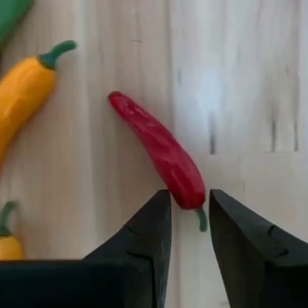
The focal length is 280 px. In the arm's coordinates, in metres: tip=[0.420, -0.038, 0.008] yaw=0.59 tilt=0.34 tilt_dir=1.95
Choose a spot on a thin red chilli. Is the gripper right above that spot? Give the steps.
Thin red chilli: pixel (159, 147)
Where the gripper would land: (189, 202)
Error right in the image: about -0.012 m
Error up in the image: about 0.021 m
Image right, in the arm's axes = (cos(yaw), sin(yaw)) = (cos(0.59), sin(0.59)) = (0.831, 0.556)
Image up, in the arm's axes = (-sin(yaw), cos(yaw)) = (-0.556, 0.831)
Move = error right * image right + error up * image up = -0.012 * (0.831, 0.556) + 0.021 * (-0.556, 0.831) = (-0.022, 0.011) m
Target = tip + move = (0.420, -0.038) + (-0.022, 0.011) = (0.398, -0.027) m
Distance to move = sqrt((-0.022)^2 + 0.011^2) = 0.025 m
Lined up (within 0.02 m)? 0.025 >= 0.02, so no
